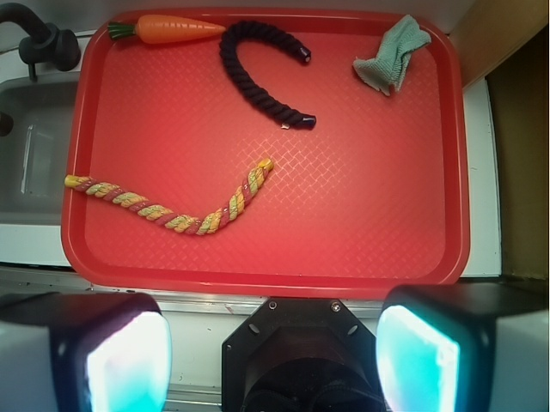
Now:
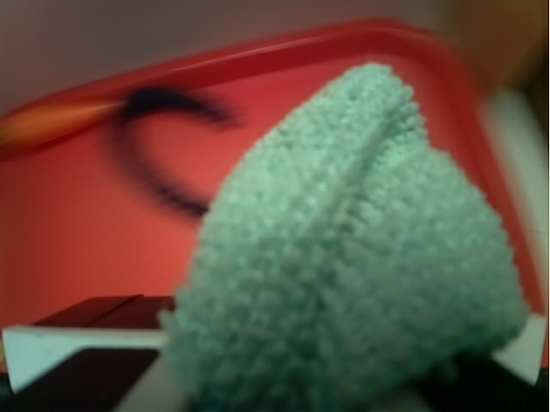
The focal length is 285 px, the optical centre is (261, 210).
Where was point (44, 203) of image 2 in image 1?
[181, 76]
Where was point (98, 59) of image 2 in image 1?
out of view
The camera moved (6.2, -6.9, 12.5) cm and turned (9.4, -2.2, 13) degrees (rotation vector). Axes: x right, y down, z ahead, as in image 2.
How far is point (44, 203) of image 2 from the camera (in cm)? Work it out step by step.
Match in image 1: (181, 76)
Lens distortion: too large to triangulate
Estimated depth ~ 20.3 cm
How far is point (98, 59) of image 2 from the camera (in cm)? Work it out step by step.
Match in image 1: out of view, so can't triangulate
Estimated depth ~ 18.8 cm
